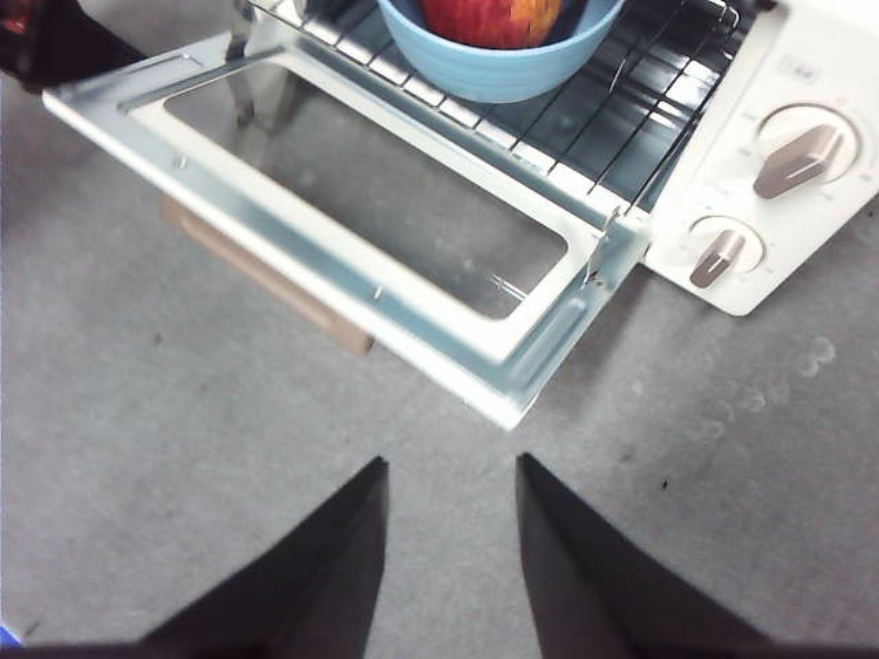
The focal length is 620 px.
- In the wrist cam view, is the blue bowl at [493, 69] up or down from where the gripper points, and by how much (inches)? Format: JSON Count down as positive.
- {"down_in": -3.1}
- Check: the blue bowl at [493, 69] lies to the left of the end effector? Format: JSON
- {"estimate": false}
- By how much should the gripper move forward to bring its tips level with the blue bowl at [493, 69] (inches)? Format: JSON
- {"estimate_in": 7.2}
